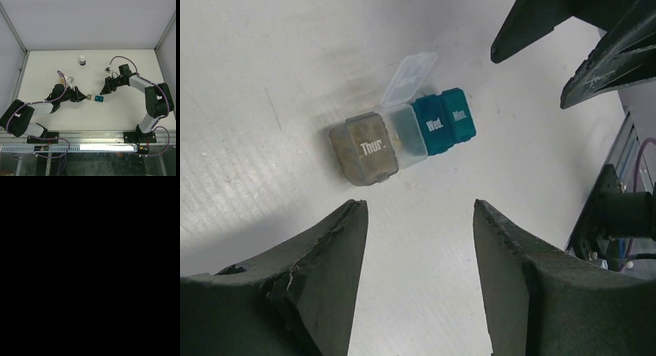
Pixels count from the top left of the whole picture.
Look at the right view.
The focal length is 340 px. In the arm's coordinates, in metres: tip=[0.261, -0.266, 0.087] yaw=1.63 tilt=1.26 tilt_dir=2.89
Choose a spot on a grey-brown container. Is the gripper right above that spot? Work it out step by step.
Grey-brown container: pixel (364, 149)
Where the gripper would land: (338, 218)
Gap right in the image ≈ 0.000 m
Gap up in the image ≈ 0.037 m
Image right, in the arm's axes = (cos(yaw), sin(yaw)) = (cos(1.63), sin(1.63)) = (-0.059, 0.998)
Image up, in the arm's axes = (-sin(yaw), cos(yaw)) = (-0.998, -0.059)
Move = gap right · image right + gap up · image up = 0.000 · (-0.059, 0.998) + 0.037 · (-0.998, -0.059) = (-0.037, -0.002) m
Goal = tip + move = (0.261, -0.266) + (-0.037, -0.002) = (0.224, -0.268) m
Length of the move = √((-0.037)² + (-0.002)²) = 0.037 m
Lined up (within 0.02 m)? 0.037 ≥ 0.02, so no
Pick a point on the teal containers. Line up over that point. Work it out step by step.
Teal containers: pixel (443, 121)
Where the gripper would land: (338, 218)
Gap right in the image ≈ 0.064 m
Gap up in the image ≈ 0.071 m
Image right, in the arm's axes = (cos(yaw), sin(yaw)) = (cos(1.63), sin(1.63)) = (-0.059, 0.998)
Image up, in the arm's axes = (-sin(yaw), cos(yaw)) = (-0.998, -0.059)
Move = gap right · image right + gap up · image up = 0.064 · (-0.059, 0.998) + 0.071 · (-0.998, -0.059) = (-0.075, 0.060) m
Goal = tip + move = (0.261, -0.266) + (-0.075, 0.060) = (0.186, -0.206) m
Length of the move = √((-0.075)² + 0.060²) = 0.096 m
Already lined up (within 0.02 m)? 0.096 ≥ 0.02, so no
